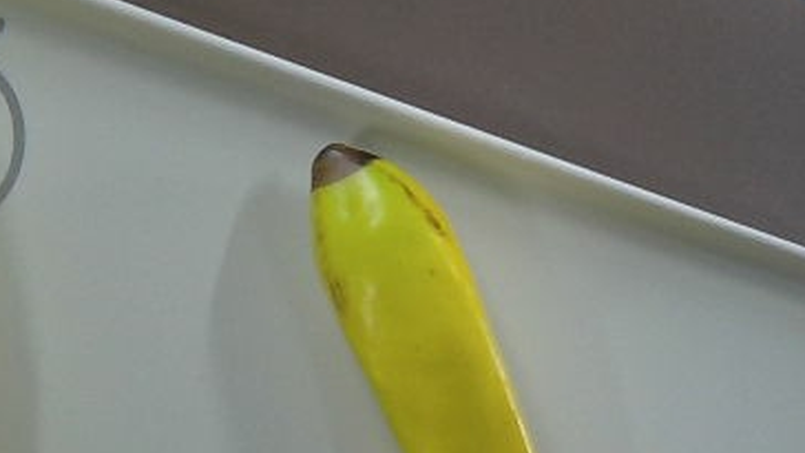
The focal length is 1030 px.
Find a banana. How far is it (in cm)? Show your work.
Location: (396, 277)
Edge pixels: (382, 412), (504, 372)
Apparent span = √((504 − 382)² + (412 − 372)²) = 128 px
True span ≈ 2.8 cm
Distance = focal length × true span ÷ apparent span = 1030 × 2.8 ÷ 128 = 22.5 cm
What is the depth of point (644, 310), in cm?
27.2
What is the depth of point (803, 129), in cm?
29.1
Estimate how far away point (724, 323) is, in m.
0.279
